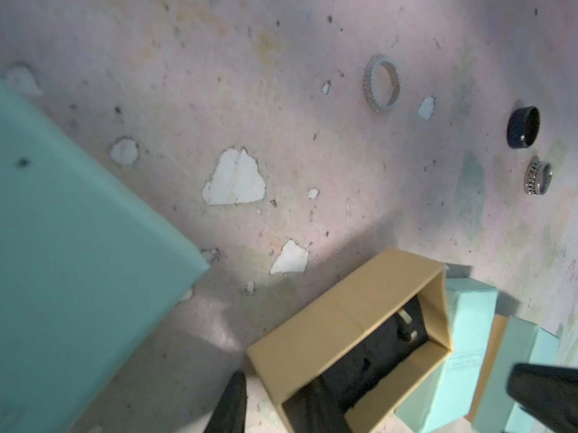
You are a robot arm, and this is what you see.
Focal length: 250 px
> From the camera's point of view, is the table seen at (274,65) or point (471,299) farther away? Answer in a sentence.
Measured from the camera, the farther of point (471,299) and the table seen at (274,65) is point (471,299).
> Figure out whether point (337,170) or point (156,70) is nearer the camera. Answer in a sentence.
Of point (337,170) and point (156,70), the one nearer the lens is point (156,70).
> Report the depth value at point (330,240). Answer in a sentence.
Point (330,240) sits 0.104 meters from the camera.
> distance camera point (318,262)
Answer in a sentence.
Measured from the camera, point (318,262) is 0.103 meters away.
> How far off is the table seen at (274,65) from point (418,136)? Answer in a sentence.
A straight line from point (418,136) to the table seen at (274,65) would be 0.077 meters long.
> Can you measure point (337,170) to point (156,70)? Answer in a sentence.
The estimated distance from point (156,70) to point (337,170) is 0.067 meters.
